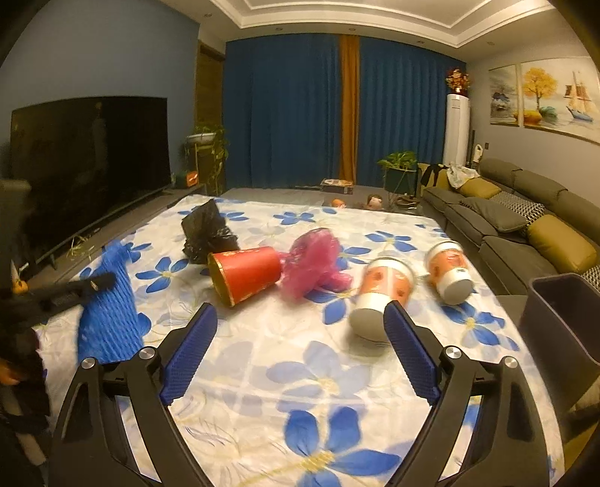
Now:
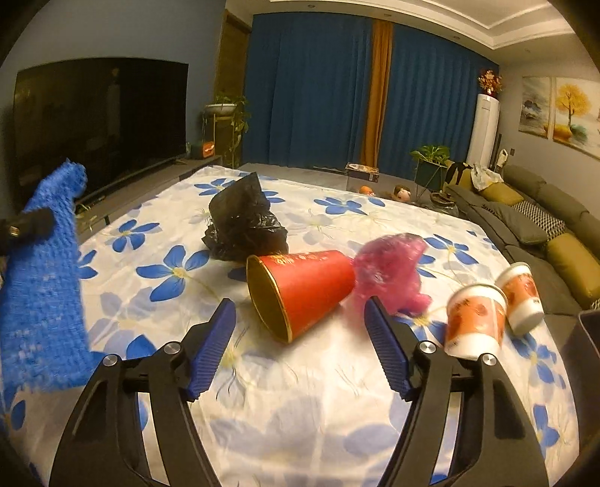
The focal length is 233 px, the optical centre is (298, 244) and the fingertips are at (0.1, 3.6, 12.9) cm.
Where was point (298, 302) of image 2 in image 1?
[238, 280]
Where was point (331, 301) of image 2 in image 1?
[264, 280]
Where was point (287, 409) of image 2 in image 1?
[229, 349]
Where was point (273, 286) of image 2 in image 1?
[219, 269]
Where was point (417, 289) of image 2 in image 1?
[336, 270]
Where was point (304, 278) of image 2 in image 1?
[242, 264]
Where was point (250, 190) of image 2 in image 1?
[210, 212]
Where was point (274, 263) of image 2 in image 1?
[222, 256]
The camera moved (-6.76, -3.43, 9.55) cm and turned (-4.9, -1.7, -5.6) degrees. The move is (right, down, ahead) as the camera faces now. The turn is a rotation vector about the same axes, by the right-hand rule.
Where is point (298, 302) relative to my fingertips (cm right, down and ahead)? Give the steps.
Same point in image 1: (238, 280)
Lens distortion: too large to triangulate
Depth by eye ≈ 17.2 cm
Right of the camera = (x - centre x) × depth / focal length = (298 - 298) × 17.2 / 233 = 0.0 cm
Down from the camera = (y - centre y) × depth / focal length = (302 - 244) × 17.2 / 233 = 4.3 cm
From the fingertips = (right, down, depth) - fingertips = (0.0, 4.3, 17.2) - (0.1, 3.6, 12.9) = (-0.1, 0.7, 4.3) cm
If I closed now, would that point be between the fingertips? no
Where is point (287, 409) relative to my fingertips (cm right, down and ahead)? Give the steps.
Same point in image 1: (229, 349)
Lens distortion: too large to triangulate
Depth by eye ≈ 13.6 cm
Right of the camera ≈ -0.8 cm
Down from the camera ≈ 11.8 cm
From the fingertips = (right, down, depth) - fingertips = (-0.8, 11.8, 13.6) - (0.1, 3.6, 12.9) = (-0.9, 8.2, 0.7) cm
If I closed now, would that point be between the fingertips? no
